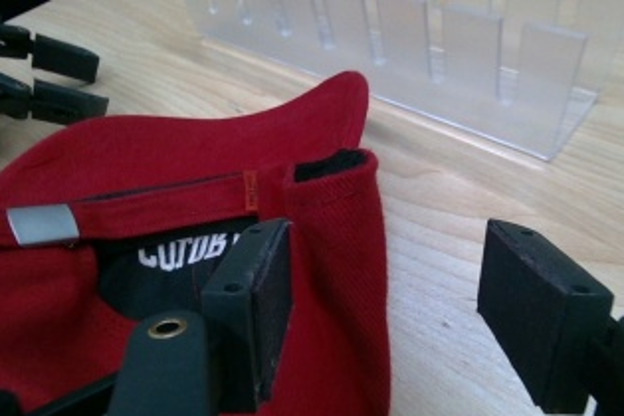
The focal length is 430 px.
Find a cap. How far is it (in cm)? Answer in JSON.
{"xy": [133, 161], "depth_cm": 23.0}
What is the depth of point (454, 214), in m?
0.21
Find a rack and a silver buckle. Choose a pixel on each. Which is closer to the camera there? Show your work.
Rack: at (448, 60), depth ≈ 21.7 cm
Silver buckle: at (40, 222), depth ≈ 17.4 cm
Compare the depths: 17.4 < 21.7
Answer: silver buckle
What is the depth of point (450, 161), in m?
0.23
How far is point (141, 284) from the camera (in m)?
0.20
